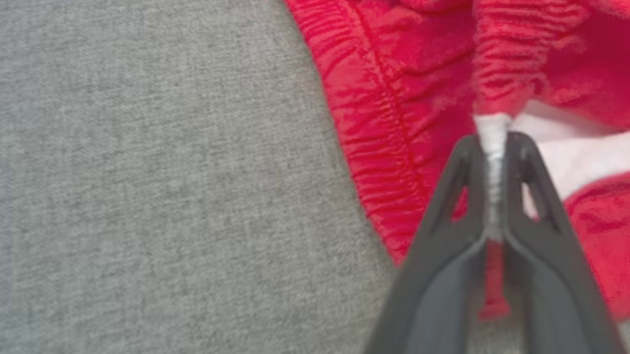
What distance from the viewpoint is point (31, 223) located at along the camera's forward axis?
0.518 feet

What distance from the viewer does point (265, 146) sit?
15.8 centimetres

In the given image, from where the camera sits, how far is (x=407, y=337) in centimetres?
6.6

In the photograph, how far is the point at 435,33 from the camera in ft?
0.484

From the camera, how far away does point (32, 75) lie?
0.177 m

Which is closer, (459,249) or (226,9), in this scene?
(459,249)

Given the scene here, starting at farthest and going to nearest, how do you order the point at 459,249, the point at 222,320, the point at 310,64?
the point at 310,64
the point at 222,320
the point at 459,249

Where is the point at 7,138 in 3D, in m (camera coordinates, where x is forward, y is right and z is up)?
(0.169, -0.077, 0.011)

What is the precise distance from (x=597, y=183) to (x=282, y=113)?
0.086 meters

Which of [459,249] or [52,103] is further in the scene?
[52,103]

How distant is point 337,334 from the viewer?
138 millimetres

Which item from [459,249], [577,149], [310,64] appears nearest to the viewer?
[459,249]

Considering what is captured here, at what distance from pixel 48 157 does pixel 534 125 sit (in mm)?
124

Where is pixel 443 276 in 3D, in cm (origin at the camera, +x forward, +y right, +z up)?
(7.2, 1.6, -1.3)

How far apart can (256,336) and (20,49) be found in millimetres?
109

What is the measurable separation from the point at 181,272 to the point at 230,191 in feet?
0.073

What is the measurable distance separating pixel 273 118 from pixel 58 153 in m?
0.054

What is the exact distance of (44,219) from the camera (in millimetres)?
158

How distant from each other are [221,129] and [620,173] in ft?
0.343

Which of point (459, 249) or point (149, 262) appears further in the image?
point (149, 262)

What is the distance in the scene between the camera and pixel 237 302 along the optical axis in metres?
0.144

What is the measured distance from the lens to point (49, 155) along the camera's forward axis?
0.165 meters

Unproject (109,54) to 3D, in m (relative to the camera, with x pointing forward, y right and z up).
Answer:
(0.177, -0.056, 0.035)
